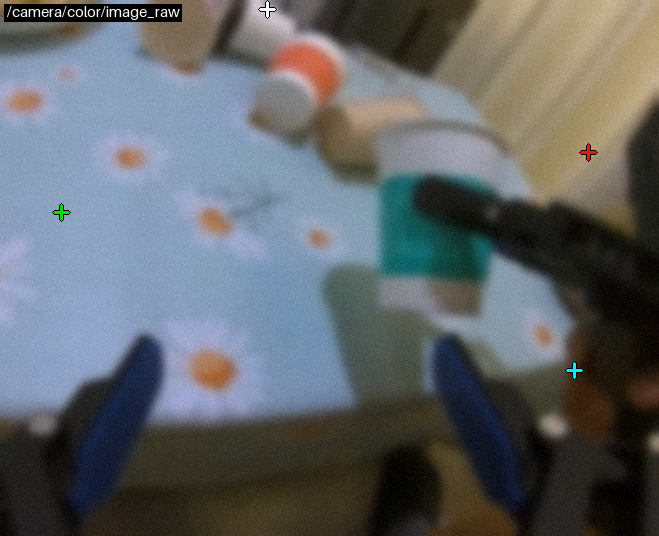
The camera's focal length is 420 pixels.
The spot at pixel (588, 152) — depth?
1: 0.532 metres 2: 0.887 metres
2

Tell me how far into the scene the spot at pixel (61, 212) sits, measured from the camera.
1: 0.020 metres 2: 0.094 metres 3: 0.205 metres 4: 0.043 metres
3

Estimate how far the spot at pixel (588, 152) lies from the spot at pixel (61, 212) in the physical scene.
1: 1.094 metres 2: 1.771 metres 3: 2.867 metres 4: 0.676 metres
1

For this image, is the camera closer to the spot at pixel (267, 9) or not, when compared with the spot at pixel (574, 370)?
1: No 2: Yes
1

